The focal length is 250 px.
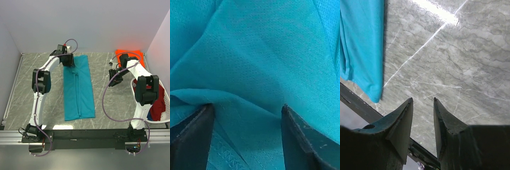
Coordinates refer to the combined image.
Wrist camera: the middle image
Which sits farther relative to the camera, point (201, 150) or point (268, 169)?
point (268, 169)

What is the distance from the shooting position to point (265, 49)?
14.8 cm

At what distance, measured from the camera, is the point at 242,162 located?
0.155 meters

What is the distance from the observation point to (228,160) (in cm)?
15.3

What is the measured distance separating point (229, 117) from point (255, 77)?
0.027 m

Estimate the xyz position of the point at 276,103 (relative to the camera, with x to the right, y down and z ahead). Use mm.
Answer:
(13, 11, 153)

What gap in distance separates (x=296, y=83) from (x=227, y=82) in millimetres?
44

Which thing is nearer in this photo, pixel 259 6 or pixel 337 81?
pixel 259 6

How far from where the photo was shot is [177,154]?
0.084m

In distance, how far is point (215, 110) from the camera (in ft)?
0.472

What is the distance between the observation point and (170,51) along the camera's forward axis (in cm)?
13.4

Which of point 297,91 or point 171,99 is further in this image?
point 297,91

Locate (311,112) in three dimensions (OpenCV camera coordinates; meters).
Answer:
(0.037, 0.018, 0.164)

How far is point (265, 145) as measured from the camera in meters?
0.155

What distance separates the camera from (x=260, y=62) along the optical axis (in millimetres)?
147

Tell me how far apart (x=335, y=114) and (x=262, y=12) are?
3.34 inches

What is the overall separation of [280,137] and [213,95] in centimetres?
5.0
